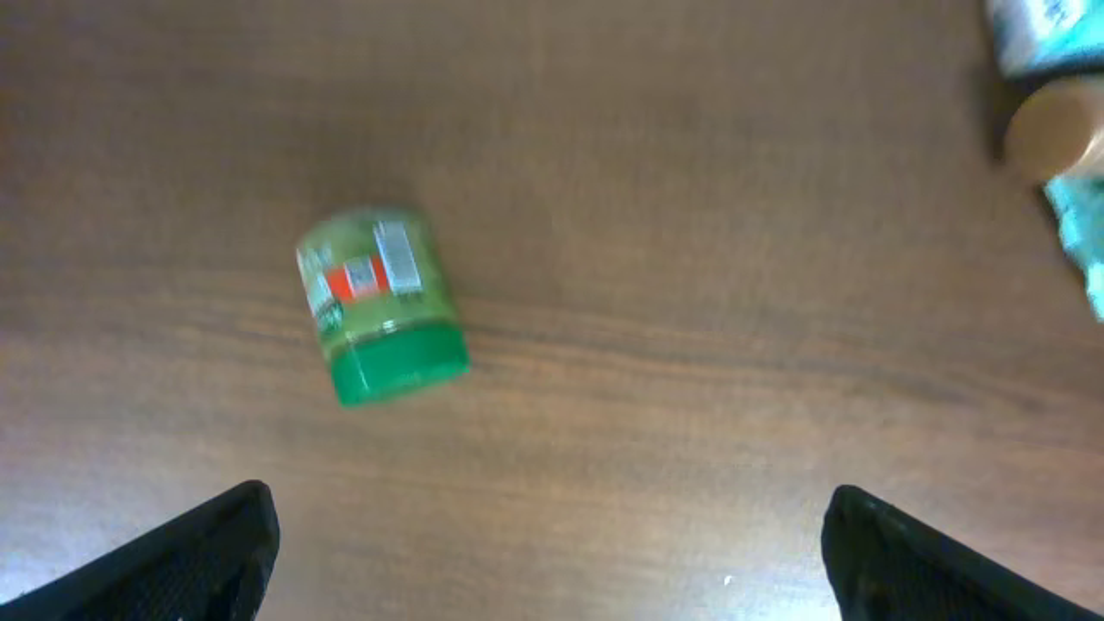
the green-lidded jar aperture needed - 0.061 m.
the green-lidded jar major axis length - 0.088 m.
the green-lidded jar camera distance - 0.255 m.
